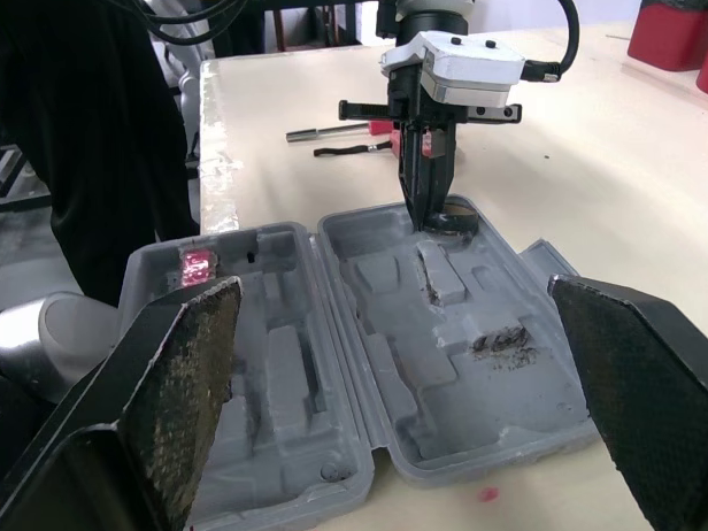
range to the spot at (482, 44):
22.6 cm.
the spot at (506, 383) z-depth:
22.9 cm.
farther target (the spot at (330, 198), the spot at (232, 414)):
The spot at (330, 198).
distance camera to the spot at (358, 260):
30.8 cm.
the spot at (275, 299) z-depth:
28.9 cm.
measured depth of the spot at (178, 305):
7.1 cm.
